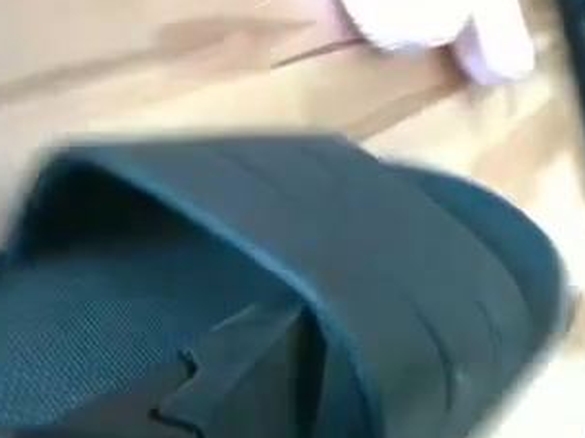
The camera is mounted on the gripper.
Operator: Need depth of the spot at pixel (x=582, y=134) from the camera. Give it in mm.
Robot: Close to 589 millimeters.
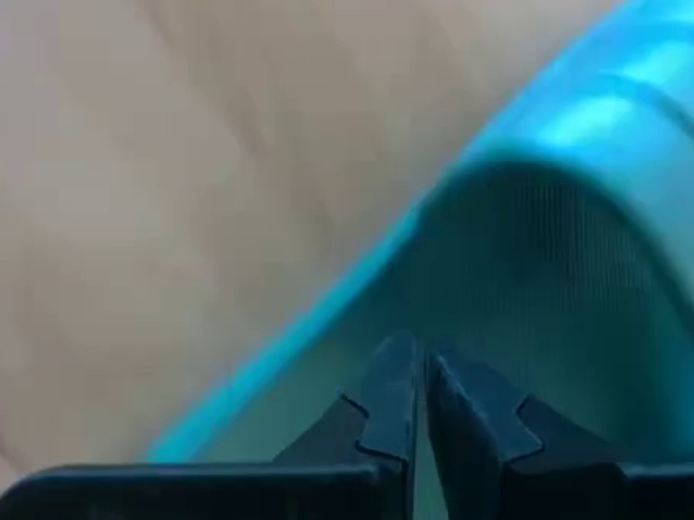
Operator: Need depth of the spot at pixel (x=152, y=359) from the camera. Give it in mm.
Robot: Close to 153 millimeters.
